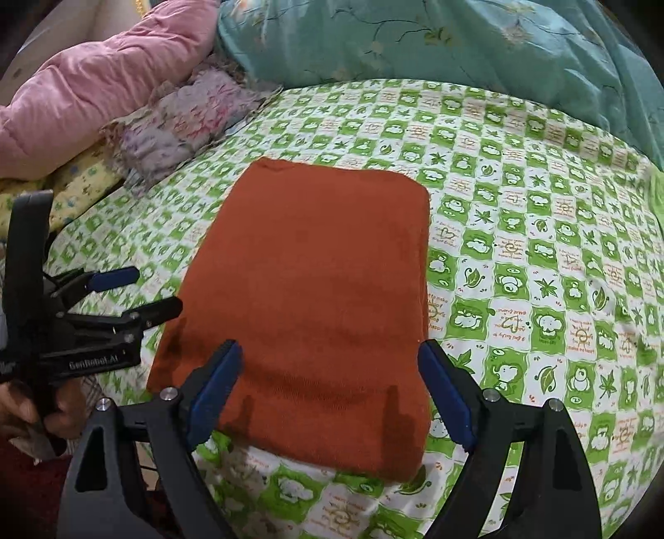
[INFO] camera range to the surface at (376, 175): 25.8 centimeters
[INFO] viewer distance to the surface at (351, 234): 23.0 centimeters
[INFO] sensor-to-surface at (374, 405) distance: 14.2 centimeters
